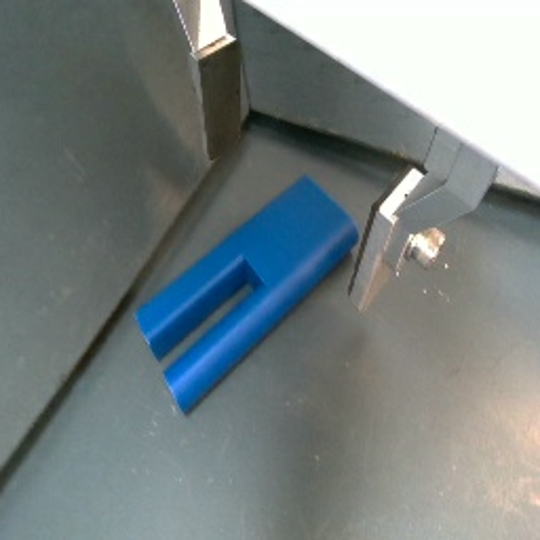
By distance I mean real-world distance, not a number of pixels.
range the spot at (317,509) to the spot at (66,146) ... 15.2 cm
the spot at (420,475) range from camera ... 11.8 cm
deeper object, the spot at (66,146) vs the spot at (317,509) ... The spot at (66,146)
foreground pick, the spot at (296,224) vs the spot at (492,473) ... The spot at (492,473)
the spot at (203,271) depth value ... 14.8 cm
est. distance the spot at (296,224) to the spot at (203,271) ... 4.7 cm
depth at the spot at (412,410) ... 12.9 cm
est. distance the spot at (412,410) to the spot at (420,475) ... 1.8 cm
